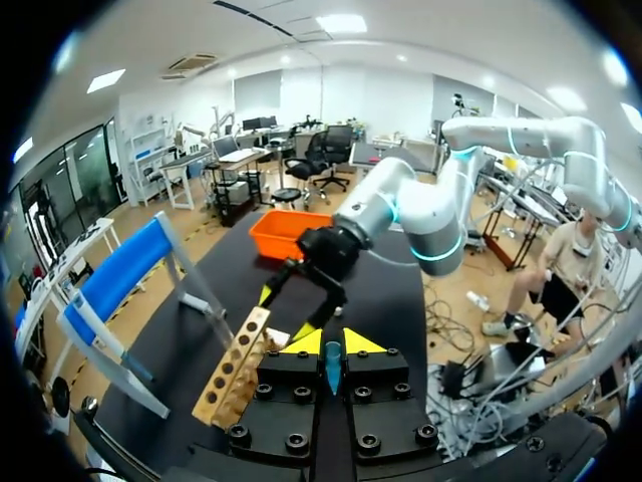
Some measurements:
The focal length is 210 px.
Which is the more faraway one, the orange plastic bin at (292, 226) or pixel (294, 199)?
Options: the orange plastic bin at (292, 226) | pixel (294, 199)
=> pixel (294, 199)
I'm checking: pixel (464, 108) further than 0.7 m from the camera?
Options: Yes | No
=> Yes
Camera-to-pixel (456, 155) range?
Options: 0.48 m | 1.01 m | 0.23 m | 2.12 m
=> 0.48 m
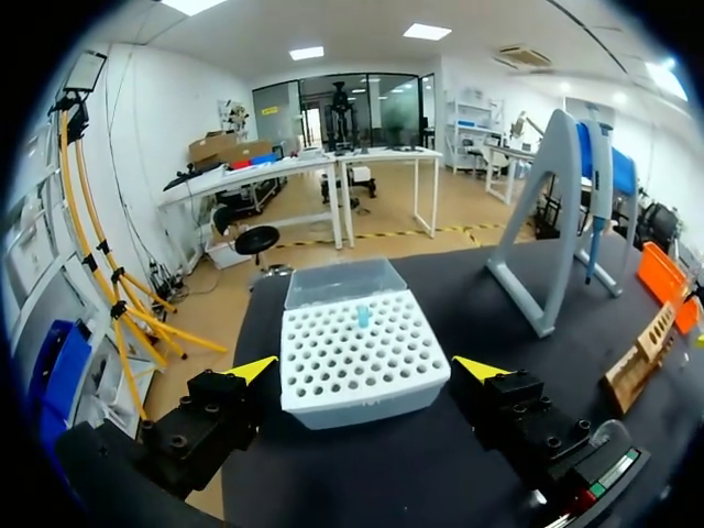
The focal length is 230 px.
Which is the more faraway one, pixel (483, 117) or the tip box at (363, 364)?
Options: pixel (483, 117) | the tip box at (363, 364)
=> pixel (483, 117)
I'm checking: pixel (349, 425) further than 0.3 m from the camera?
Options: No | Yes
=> No
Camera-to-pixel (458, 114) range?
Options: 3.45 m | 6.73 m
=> 3.45 m
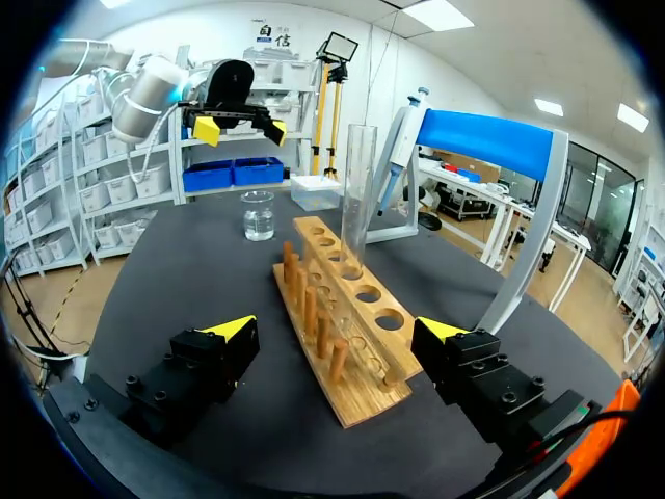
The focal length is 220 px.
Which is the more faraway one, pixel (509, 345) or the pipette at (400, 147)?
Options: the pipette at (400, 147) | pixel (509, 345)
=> the pipette at (400, 147)
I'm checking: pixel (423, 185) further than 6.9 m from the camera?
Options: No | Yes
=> No
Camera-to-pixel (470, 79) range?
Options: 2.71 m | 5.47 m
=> 2.71 m
